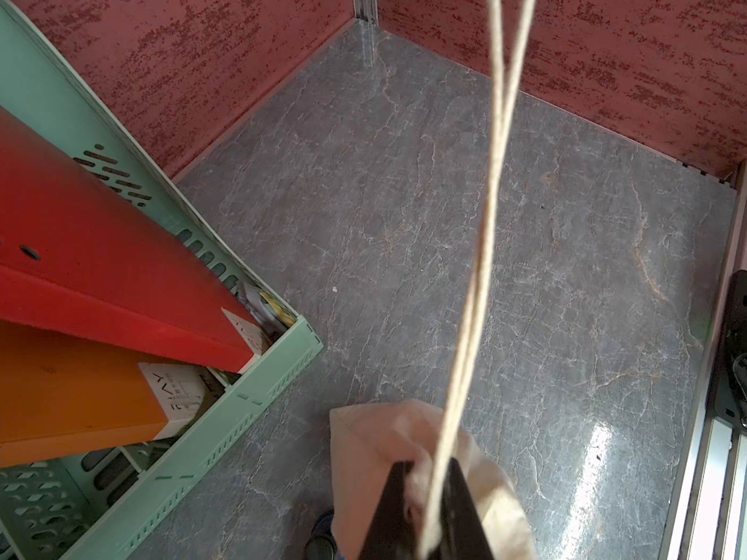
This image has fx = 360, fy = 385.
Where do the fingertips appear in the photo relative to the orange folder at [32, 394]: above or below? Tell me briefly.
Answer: In the photo, the fingertips are below the orange folder at [32, 394].
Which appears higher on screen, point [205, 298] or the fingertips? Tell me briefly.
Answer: In the image, point [205, 298] appears higher than the fingertips.
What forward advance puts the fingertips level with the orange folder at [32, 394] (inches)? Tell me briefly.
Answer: Approximately 3.9 in.
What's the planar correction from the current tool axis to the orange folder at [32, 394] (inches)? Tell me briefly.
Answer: Go 9.3 in to the left and 2.7 in down.
